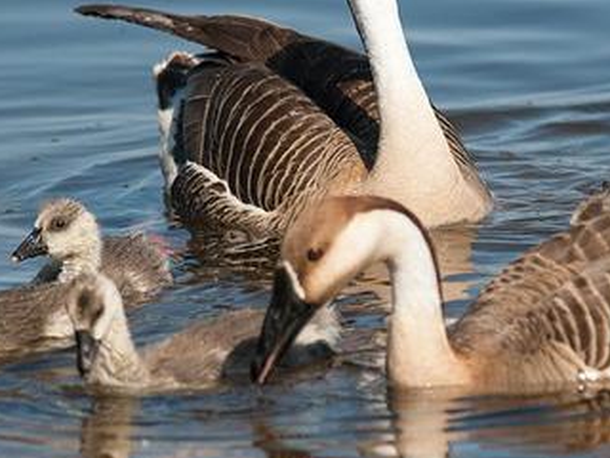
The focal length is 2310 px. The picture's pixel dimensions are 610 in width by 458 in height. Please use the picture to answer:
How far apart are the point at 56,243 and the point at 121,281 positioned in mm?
390

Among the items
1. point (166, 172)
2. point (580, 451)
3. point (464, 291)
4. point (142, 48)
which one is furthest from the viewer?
point (142, 48)

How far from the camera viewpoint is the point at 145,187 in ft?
49.0

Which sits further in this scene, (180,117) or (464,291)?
(180,117)

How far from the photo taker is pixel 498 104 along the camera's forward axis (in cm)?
1562

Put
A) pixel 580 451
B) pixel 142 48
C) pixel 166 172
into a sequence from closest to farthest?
1. pixel 580 451
2. pixel 166 172
3. pixel 142 48

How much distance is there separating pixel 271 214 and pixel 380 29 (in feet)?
4.43

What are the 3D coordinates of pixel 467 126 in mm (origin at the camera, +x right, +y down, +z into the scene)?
(1090, -682, 15450)

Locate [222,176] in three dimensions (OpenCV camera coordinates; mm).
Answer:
(-511, -323, 14270)

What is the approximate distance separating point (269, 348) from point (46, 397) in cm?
131

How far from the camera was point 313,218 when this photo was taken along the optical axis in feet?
31.6

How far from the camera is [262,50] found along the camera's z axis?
14.8m

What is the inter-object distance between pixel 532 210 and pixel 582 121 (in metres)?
1.65

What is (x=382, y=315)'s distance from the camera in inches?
465

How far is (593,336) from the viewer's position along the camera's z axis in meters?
10.2

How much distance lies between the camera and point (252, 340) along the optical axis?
10663mm

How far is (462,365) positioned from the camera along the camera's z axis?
33.1 ft

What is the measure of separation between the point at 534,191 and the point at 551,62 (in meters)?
2.16

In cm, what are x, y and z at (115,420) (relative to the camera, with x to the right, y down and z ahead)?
(-83, 84, 1012)

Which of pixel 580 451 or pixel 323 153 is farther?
pixel 323 153

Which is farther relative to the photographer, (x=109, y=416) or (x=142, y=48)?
(x=142, y=48)

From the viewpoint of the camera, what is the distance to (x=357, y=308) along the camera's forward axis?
1197 centimetres

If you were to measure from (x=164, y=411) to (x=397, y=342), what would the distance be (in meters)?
1.09
